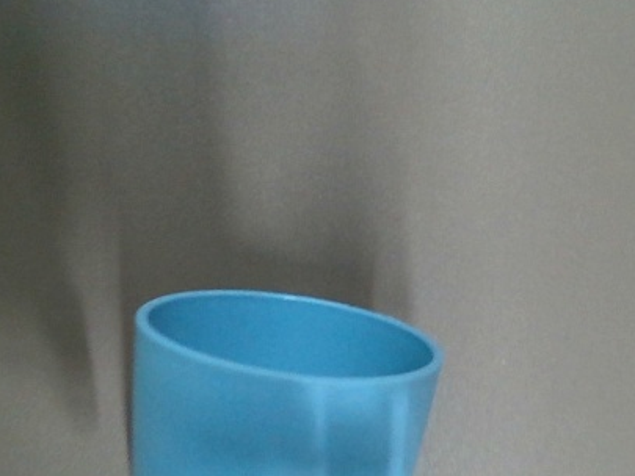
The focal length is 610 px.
The estimated depth of pixel (595,364) from the camera is 0.21 m.
Pixel (66,193) has a depth from the camera of 0.19 m.
The real-world distance between pixel (61,5) and pixel (116,177) is approximately 0.05 m.
The Euclidean distance from pixel (569,240) to pixel (66,193) measures 0.16 m.
The distance from the camera to pixel (397,209) is 0.20 m.
